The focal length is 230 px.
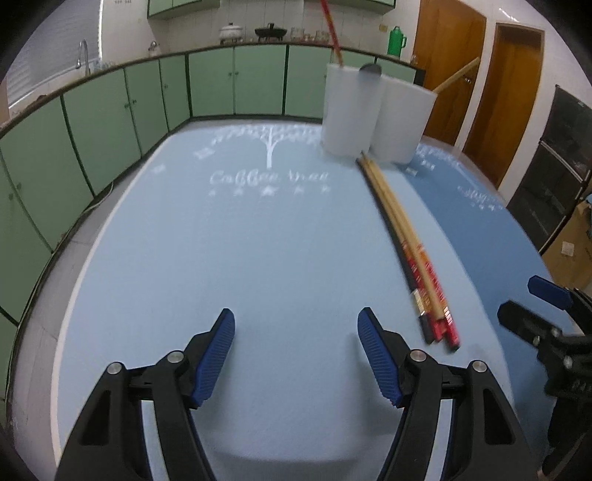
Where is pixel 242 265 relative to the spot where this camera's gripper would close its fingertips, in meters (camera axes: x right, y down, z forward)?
(-0.038, -0.025, 0.029)

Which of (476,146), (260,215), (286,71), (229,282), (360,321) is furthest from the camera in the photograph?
(476,146)

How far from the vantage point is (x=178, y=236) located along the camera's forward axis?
172 millimetres

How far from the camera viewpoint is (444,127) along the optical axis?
2051 millimetres

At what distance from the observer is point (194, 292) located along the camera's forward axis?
141mm

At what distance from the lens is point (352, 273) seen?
0.530 feet

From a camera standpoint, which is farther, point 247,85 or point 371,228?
point 247,85

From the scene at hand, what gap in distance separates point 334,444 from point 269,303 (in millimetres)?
96

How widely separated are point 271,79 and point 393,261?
2059 mm

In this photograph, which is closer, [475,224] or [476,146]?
[475,224]

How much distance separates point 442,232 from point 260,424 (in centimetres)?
23.2

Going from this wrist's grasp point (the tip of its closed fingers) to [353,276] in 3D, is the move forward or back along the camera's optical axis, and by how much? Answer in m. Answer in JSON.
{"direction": "forward", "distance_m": 0.029}

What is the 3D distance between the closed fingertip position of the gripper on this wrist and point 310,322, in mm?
14

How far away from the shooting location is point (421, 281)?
154 millimetres

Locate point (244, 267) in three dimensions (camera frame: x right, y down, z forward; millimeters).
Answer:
(-36, 11, 158)

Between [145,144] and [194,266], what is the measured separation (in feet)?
5.549

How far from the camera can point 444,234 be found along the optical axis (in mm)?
200

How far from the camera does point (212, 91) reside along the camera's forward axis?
5.348 ft

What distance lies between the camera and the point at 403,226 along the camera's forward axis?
19.0 centimetres

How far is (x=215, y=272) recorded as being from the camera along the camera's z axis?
0.501 ft

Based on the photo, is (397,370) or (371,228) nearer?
(397,370)

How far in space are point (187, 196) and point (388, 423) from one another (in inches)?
9.89

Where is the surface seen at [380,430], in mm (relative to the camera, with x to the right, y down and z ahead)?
(48, 101, 91)

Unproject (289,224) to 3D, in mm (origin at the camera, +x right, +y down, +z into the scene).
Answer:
(-6, -22, 189)

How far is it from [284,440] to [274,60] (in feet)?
7.100

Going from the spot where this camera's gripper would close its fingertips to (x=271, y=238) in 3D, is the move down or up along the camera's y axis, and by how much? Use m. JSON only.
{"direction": "up", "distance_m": 0.045}

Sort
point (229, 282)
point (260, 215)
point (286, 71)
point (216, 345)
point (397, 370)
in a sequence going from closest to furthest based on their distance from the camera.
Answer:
point (397, 370), point (216, 345), point (229, 282), point (260, 215), point (286, 71)
